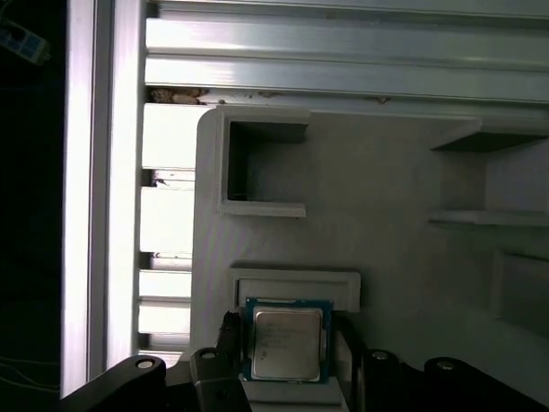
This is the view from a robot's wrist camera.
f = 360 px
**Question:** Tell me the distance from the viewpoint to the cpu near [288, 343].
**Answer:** The depth is 15.0 cm.

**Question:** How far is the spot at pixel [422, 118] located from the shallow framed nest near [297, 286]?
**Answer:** Around 9.6 cm.

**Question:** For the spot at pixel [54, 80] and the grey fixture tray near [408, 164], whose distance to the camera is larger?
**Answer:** The spot at pixel [54, 80] is further away.

